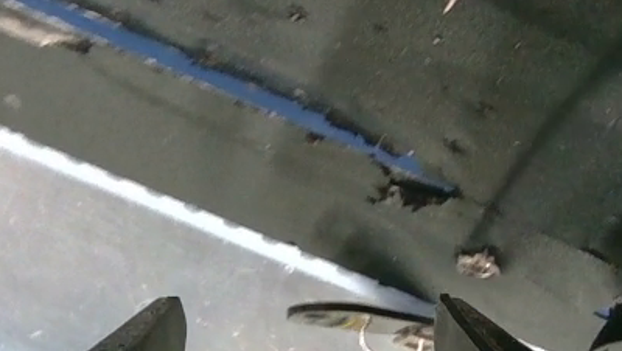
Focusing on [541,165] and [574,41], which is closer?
[574,41]

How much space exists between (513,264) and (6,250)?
0.194m

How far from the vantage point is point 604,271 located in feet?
0.457

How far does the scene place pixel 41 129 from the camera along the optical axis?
6.41 inches

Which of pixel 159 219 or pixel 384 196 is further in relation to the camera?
pixel 159 219

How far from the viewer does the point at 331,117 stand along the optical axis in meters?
0.127

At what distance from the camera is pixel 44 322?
338 mm

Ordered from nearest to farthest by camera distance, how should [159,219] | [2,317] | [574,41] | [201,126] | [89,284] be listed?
[574,41]
[201,126]
[159,219]
[89,284]
[2,317]

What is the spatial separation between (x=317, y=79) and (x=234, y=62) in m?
0.016

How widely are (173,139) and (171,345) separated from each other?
0.044m

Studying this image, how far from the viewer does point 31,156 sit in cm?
17.8

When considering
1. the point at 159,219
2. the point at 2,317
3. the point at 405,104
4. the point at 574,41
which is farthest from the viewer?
the point at 2,317

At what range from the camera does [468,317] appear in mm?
128

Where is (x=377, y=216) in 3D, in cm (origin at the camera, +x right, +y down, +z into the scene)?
(1.5, 0.9, 14.8)

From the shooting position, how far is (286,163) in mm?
141

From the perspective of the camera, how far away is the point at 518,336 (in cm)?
17.7

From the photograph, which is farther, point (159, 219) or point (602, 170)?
point (159, 219)

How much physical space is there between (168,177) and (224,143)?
1.14 inches

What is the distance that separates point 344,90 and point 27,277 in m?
0.208

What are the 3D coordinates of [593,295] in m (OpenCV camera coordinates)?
(0.064, 0.027, 0.148)

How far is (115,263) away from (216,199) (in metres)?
0.082

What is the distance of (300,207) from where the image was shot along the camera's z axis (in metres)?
0.155

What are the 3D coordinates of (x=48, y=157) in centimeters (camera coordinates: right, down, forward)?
(-6.8, -0.4, 17.6)
